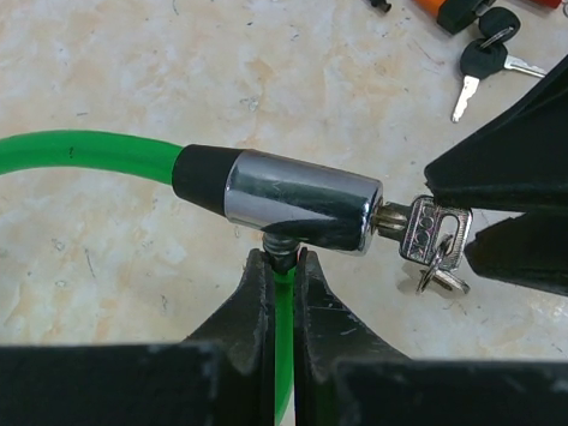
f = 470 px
the surface at (53, 309) depth	29 cm
the surface at (58, 316) camera depth	29 cm
the surface at (480, 9) distance from viewpoint	30 cm
depth offset the surface at (119, 220) relative to the surface at (510, 250)	17 cm
the surface at (73, 135) distance from viewpoint	15 cm
